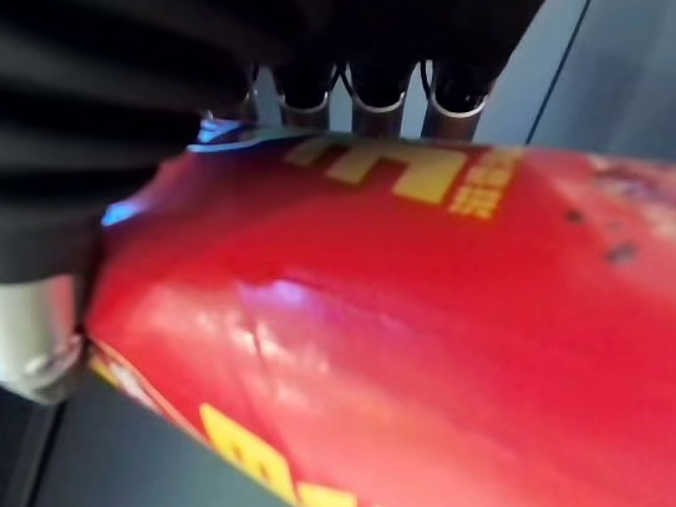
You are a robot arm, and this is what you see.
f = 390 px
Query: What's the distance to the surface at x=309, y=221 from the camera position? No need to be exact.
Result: around 7cm
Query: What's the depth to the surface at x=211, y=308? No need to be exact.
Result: around 7cm
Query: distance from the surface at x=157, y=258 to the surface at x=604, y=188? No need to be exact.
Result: around 8cm
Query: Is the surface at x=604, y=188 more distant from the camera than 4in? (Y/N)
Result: N
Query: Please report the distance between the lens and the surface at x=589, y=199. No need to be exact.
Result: around 6cm
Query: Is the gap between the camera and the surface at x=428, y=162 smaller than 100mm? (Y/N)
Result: Y
